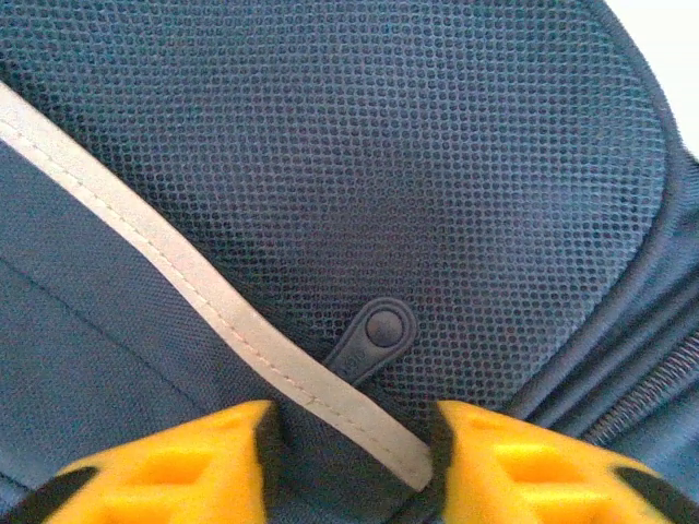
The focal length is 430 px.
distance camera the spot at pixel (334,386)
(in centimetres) Maybe 9.3 cm.
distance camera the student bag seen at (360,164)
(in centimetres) Maybe 9.1 cm.
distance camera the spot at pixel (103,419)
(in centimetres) Maybe 10.2 cm.
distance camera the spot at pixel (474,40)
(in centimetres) Maybe 8.9 cm.
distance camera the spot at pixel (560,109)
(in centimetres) Maybe 9.0 cm.
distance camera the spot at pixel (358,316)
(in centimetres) Maybe 9.4 cm.
